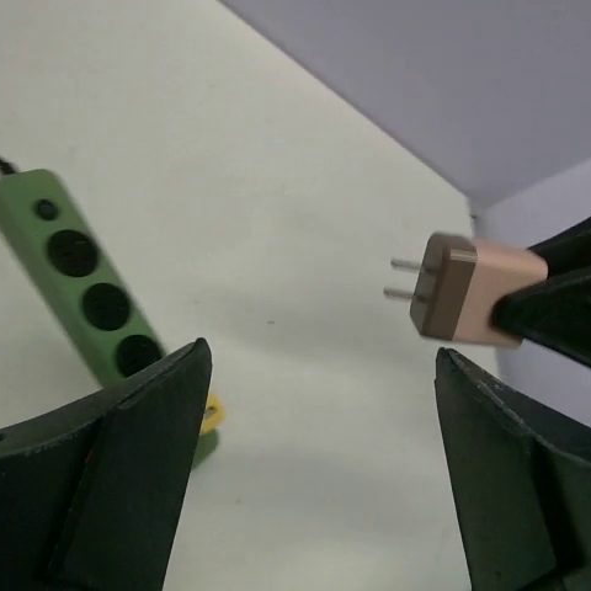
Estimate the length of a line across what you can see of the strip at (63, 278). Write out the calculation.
Actual size ~ 5.0 cm
Endpoints: (41, 293), (103, 253)
Size in pixels = sqrt((103 - 41)**2 + (293 - 253)**2) = 74 px
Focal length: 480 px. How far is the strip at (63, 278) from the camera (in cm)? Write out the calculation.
Distance from the camera = focal length * actual size / size in pixels = 480 * 5.0 / 74 = 32.4 cm
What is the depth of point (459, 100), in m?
0.779
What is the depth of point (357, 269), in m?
0.648
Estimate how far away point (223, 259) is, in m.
0.485
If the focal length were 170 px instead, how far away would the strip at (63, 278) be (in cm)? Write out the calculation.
Distance from the camera = focal length * actual size / size in pixels = 170 * 5.0 / 74 = 11.5 cm
